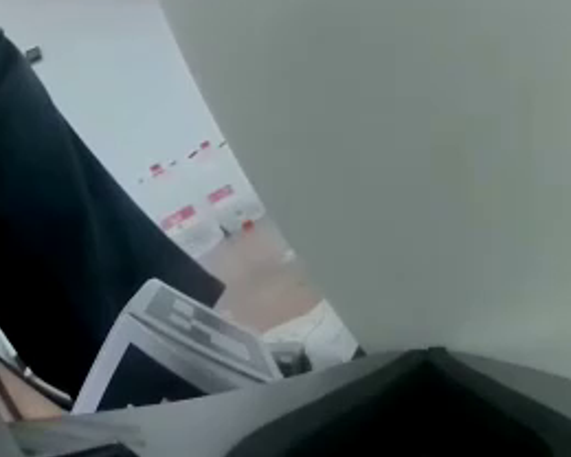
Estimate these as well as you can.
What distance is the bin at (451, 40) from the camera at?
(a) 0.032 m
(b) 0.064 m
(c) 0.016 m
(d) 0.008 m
(b)
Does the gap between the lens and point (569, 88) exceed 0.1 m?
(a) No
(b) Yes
(a)
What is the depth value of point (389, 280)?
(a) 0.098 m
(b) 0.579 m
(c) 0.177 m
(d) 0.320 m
(a)
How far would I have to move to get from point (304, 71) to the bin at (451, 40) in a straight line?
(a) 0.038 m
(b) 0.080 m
(a)
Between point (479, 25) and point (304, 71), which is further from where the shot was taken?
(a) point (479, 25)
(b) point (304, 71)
(b)
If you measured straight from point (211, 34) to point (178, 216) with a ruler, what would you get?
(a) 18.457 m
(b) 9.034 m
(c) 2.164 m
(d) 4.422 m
(c)
